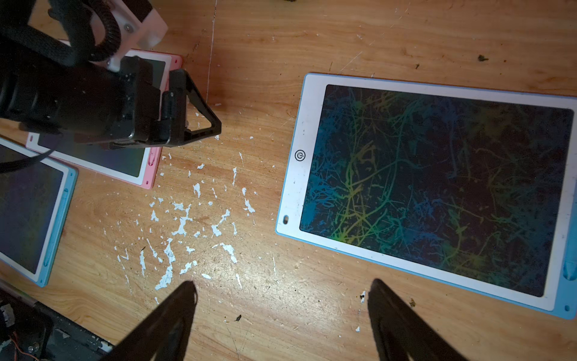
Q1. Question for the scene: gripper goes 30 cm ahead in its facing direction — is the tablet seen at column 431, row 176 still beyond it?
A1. no

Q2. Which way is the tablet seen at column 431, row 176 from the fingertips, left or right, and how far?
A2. 15 cm right

